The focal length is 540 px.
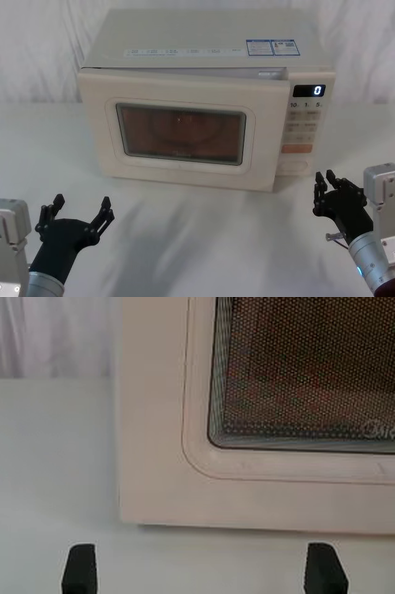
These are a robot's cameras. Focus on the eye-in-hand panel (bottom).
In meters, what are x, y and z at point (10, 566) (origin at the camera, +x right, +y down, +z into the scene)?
(-0.123, 0.079, 0.361)

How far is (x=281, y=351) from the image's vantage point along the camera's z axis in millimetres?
321

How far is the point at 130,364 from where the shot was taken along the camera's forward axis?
308 mm

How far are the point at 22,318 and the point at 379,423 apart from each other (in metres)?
0.469

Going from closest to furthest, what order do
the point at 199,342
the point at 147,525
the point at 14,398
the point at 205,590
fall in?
the point at 199,342
the point at 205,590
the point at 147,525
the point at 14,398

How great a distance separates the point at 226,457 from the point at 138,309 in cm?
11.6

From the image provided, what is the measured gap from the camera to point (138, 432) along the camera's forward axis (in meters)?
0.335

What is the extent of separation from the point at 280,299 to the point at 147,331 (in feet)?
0.254

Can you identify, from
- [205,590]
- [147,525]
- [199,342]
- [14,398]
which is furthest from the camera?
[14,398]

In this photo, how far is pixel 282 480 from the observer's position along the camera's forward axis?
37.3 cm

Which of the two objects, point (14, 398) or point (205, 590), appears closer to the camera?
point (205, 590)

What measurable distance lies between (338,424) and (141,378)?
13.2cm

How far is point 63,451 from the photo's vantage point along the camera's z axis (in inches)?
19.16

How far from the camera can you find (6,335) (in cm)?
65.7

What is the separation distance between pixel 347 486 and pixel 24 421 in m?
0.316

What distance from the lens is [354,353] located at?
326 mm

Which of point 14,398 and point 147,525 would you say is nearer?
point 147,525

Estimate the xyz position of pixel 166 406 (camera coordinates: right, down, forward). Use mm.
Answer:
(-19, -24, 327)

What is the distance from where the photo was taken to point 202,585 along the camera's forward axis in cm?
35.4

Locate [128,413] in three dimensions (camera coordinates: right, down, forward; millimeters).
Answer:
(-42, -20, 326)

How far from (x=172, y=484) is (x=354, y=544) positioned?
13.6 cm

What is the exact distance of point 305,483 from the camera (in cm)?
37.7
